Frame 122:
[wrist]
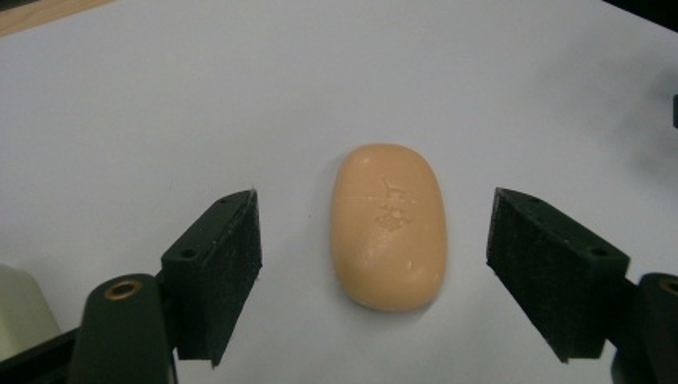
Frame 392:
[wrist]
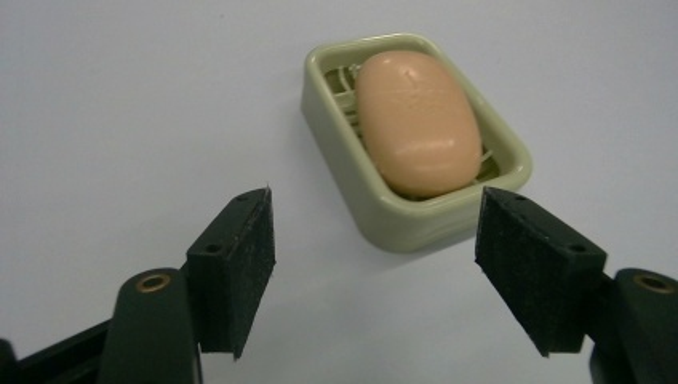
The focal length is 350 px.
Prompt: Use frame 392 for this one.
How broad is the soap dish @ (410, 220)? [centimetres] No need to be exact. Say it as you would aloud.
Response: Nine centimetres

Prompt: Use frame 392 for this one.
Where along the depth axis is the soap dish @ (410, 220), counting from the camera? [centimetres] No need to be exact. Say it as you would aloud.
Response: Fourteen centimetres

